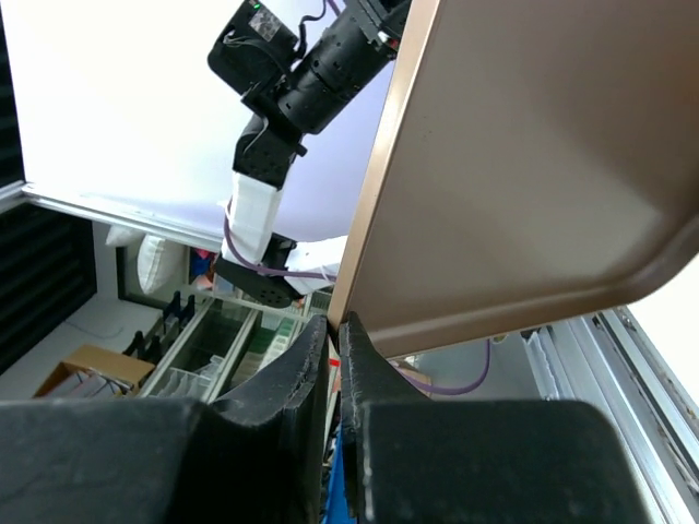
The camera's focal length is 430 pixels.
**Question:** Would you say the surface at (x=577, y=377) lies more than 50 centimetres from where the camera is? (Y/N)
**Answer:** N

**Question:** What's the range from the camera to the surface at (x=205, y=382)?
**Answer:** 251 centimetres

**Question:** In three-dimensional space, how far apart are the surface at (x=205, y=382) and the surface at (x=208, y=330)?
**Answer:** 59 centimetres

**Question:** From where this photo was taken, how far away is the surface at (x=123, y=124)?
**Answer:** 81 centimetres

